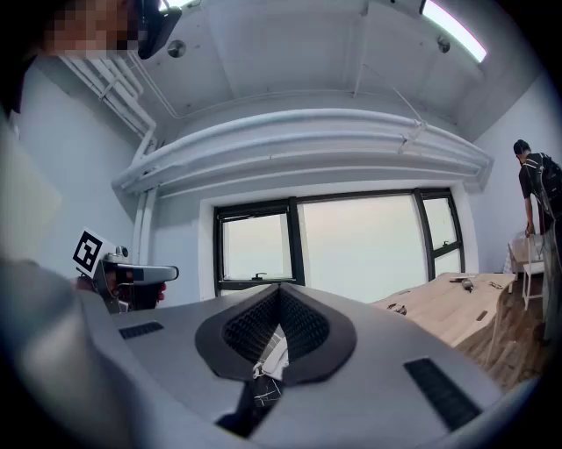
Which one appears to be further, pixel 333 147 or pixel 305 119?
pixel 333 147

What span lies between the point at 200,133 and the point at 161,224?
46.80 inches

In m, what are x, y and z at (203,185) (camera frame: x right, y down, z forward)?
(-0.845, -0.389, 1.275)

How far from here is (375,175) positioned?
3.640ft

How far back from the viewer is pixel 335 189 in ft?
4.29

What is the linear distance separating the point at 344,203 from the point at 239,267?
1.39 m

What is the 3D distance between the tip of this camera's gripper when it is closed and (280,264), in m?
1.32

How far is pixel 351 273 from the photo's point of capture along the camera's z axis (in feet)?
4.12

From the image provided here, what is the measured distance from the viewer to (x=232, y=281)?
132.4 cm

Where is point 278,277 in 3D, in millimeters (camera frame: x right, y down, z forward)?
(-36, 586, 1329)

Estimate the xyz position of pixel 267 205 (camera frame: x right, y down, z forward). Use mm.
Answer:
(-164, -178, 1445)

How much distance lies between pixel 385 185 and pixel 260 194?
135.7 cm

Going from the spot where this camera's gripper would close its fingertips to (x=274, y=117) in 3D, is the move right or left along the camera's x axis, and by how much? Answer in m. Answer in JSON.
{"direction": "left", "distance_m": 0.042}

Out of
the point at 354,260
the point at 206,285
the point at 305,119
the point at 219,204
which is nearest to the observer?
the point at 305,119

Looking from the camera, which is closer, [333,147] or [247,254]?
[333,147]

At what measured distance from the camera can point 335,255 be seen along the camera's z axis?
1.32 m

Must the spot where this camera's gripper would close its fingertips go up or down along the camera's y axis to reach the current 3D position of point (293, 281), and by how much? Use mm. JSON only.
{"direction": "down", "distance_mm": 537}

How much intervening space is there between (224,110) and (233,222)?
1.45 m

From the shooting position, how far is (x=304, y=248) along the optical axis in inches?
53.19

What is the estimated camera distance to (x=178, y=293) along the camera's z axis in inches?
40.70

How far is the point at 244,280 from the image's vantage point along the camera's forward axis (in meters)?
1.33

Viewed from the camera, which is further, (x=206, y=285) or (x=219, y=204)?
(x=219, y=204)

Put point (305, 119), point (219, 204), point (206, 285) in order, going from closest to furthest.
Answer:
point (305, 119) → point (206, 285) → point (219, 204)

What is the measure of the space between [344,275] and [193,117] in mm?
2760

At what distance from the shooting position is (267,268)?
53.98 inches

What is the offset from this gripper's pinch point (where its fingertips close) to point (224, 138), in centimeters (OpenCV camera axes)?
(-38.2, -61.1, 66.1)

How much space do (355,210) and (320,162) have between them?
674 millimetres
